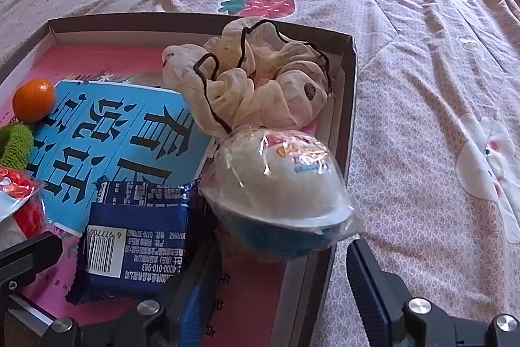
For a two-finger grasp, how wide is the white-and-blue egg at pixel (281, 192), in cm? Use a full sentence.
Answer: The estimated width of the white-and-blue egg at pixel (281, 192) is 4.2 centimetres.
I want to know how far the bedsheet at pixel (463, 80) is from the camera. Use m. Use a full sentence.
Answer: The camera is separated from the bedsheet at pixel (463, 80) by 0.223 metres.
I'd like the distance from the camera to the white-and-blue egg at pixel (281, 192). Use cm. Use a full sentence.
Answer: The range from the camera to the white-and-blue egg at pixel (281, 192) is 9.1 centimetres.
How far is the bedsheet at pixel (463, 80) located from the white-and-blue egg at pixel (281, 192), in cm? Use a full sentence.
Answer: In the real scene, the bedsheet at pixel (463, 80) and the white-and-blue egg at pixel (281, 192) are separated by 22.0 centimetres, point to point.
